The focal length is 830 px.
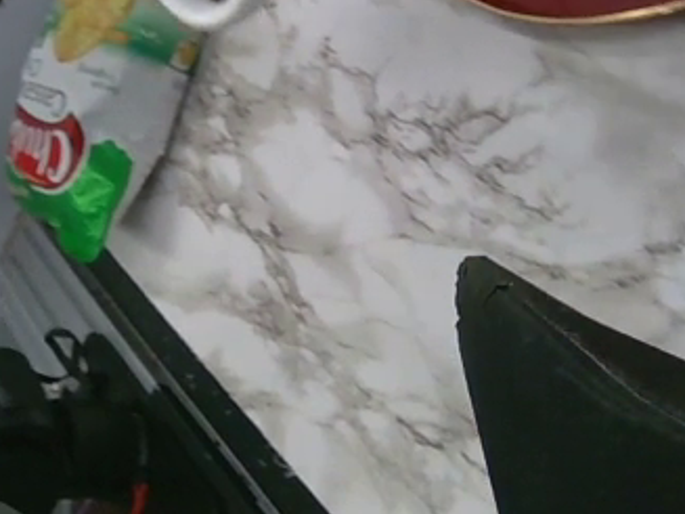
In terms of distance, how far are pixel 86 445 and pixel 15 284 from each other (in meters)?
0.278

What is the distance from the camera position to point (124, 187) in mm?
554

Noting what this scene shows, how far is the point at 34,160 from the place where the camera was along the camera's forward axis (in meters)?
0.567

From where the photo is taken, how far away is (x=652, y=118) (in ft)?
1.187

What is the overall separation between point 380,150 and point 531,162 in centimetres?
9.5

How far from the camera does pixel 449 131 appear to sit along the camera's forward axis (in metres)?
0.432

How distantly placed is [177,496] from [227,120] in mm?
246

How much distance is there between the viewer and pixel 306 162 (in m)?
0.500

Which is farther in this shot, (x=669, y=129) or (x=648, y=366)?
(x=669, y=129)

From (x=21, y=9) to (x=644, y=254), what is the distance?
52.8 centimetres

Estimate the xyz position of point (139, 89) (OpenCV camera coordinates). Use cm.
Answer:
(-14.0, -11.5, 54.8)

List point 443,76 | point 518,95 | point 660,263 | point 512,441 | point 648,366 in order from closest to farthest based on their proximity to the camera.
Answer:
point 648,366 < point 512,441 < point 660,263 < point 518,95 < point 443,76

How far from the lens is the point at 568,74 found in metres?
0.391

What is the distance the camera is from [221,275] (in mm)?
538

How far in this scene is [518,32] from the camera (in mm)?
412

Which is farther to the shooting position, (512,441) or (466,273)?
(466,273)

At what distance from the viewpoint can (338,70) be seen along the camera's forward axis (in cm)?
49.3

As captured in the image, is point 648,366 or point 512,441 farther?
point 512,441

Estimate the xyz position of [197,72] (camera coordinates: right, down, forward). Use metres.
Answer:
(-0.106, -0.136, 0.590)

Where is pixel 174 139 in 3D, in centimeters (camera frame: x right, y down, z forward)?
(-12.4, -8.7, 59.6)

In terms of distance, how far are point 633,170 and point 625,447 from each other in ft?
0.975

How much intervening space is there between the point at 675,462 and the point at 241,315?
1.473 ft

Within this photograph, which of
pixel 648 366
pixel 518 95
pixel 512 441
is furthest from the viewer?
pixel 518 95
